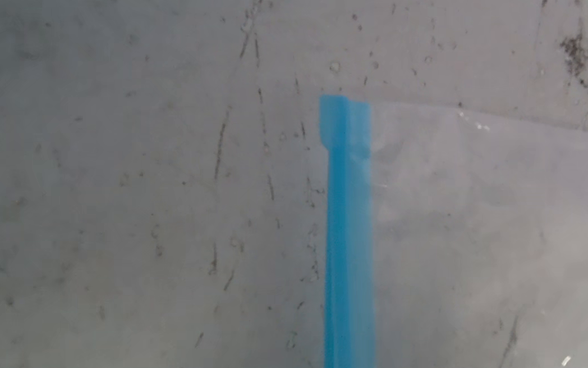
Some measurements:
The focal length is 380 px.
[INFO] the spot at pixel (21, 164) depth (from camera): 12 cm
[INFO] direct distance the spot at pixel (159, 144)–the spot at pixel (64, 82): 3 cm
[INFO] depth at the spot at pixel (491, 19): 14 cm
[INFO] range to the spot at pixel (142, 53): 13 cm
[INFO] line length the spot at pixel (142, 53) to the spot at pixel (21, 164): 4 cm
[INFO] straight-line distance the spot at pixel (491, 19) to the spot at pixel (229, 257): 12 cm
